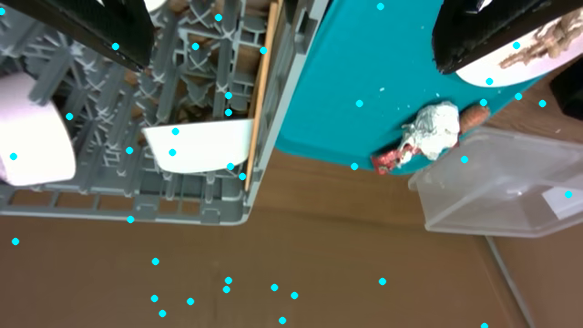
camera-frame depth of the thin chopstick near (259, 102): About 319 millimetres
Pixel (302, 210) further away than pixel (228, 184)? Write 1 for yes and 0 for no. 1
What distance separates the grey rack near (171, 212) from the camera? About 445 millimetres
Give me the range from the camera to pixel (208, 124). About 273 millimetres
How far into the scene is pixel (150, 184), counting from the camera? About 457 millimetres
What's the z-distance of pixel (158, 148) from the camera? About 286 millimetres
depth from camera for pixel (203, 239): About 575 millimetres
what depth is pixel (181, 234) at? About 564 millimetres
